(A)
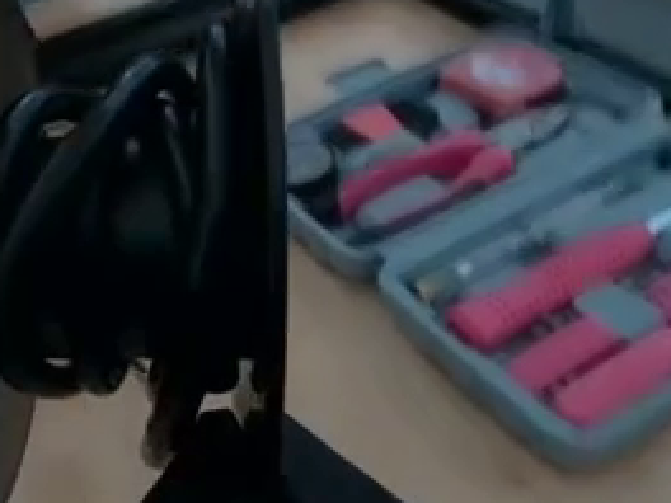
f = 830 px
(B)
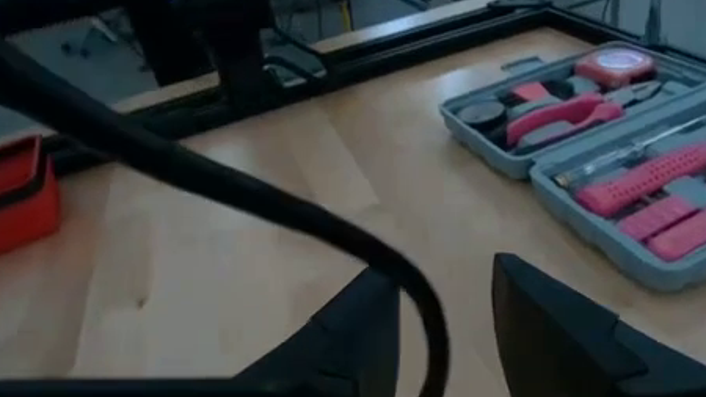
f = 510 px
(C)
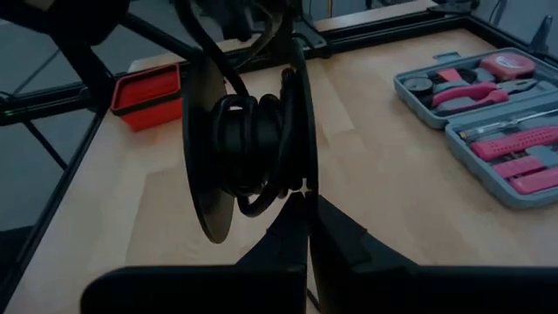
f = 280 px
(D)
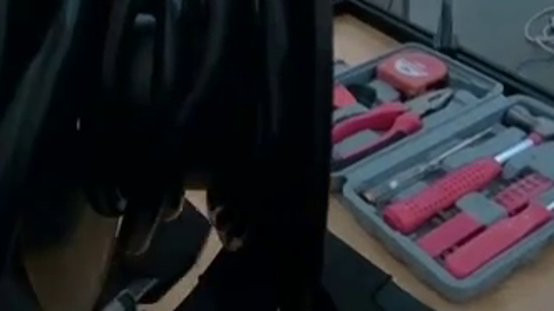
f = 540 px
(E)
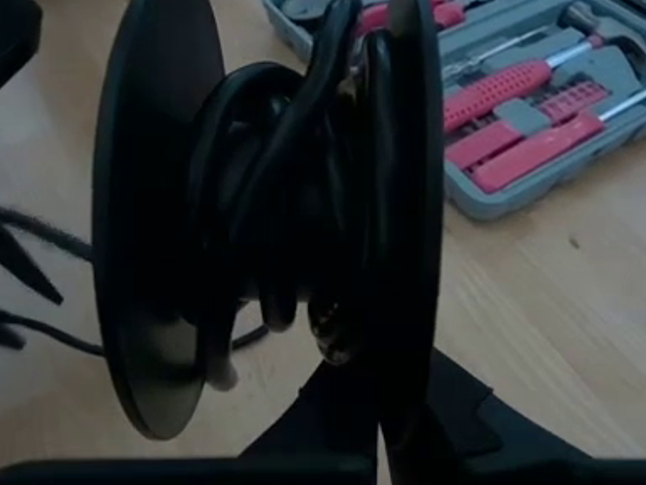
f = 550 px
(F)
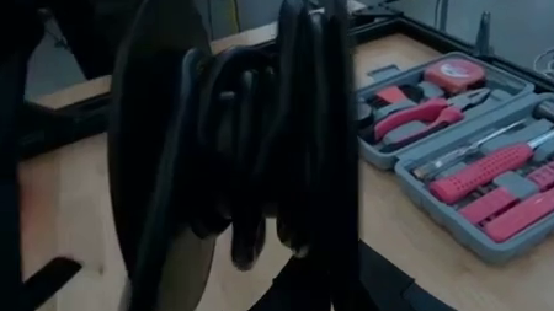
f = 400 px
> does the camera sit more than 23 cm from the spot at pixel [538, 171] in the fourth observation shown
yes
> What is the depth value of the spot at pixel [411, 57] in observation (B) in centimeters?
about 58.9 cm
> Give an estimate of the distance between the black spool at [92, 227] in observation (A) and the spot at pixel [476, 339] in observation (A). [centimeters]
about 27.6 cm
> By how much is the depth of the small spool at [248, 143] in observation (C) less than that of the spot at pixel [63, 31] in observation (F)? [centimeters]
75.4 cm
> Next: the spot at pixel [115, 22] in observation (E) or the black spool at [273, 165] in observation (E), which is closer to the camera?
the black spool at [273, 165] in observation (E)
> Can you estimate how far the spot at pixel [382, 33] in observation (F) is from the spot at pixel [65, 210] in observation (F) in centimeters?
about 50.3 cm
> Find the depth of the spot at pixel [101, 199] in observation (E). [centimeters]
about 7.7 cm
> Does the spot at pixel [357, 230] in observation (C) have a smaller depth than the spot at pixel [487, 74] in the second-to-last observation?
yes
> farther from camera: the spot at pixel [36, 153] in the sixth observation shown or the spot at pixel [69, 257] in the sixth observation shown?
the spot at pixel [36, 153] in the sixth observation shown
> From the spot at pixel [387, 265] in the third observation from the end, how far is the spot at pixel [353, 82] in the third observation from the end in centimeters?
about 22.1 cm
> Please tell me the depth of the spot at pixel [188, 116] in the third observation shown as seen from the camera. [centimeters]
about 9.5 cm
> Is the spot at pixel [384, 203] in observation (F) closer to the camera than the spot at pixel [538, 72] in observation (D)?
yes
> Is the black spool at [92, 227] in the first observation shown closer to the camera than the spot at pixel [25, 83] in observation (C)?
yes
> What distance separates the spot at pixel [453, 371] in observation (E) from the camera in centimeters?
about 8.1 cm
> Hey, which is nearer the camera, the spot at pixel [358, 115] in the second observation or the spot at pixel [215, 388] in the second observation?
the spot at pixel [215, 388] in the second observation
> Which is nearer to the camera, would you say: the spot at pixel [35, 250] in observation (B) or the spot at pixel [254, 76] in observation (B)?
the spot at pixel [35, 250] in observation (B)
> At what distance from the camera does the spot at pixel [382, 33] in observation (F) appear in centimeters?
about 62.9 cm
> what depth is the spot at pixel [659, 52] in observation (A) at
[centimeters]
about 219.9 cm
